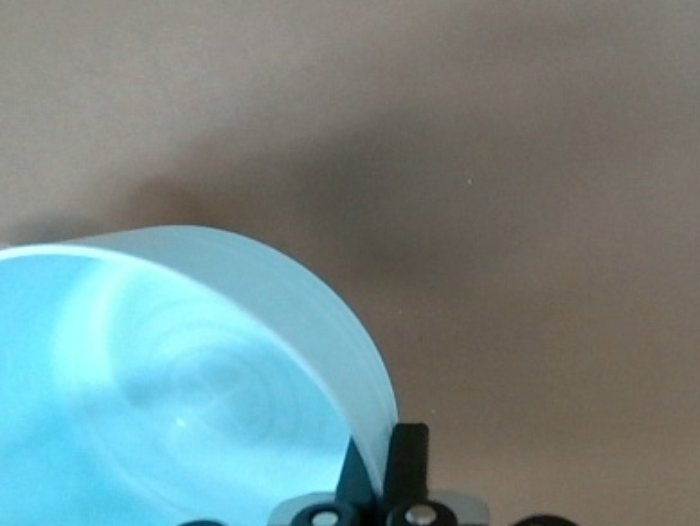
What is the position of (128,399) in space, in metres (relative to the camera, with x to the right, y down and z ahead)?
(-0.059, 0.037, 0.201)

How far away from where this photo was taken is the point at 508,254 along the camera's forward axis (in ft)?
1.435

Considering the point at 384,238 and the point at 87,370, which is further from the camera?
the point at 384,238

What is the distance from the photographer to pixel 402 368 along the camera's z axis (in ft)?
1.665

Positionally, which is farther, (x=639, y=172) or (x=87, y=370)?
(x=639, y=172)

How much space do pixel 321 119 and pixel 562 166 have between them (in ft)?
0.516

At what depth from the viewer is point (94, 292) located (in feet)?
0.616

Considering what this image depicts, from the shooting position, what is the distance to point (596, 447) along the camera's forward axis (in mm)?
470

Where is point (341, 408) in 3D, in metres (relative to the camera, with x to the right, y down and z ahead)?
(-0.001, 0.027, 0.135)

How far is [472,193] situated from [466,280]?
0.061 meters

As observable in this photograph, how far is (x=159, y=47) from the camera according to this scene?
0.477 metres

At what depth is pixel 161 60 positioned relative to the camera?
481 millimetres

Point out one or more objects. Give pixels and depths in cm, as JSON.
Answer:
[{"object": "blue bowl", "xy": [90, 427], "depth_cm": 20.1}]

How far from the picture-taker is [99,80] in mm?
507

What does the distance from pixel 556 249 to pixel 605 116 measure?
8.9 cm

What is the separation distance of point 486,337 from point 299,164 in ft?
0.562

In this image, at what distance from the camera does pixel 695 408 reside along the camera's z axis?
429mm

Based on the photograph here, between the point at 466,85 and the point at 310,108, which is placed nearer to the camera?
the point at 466,85
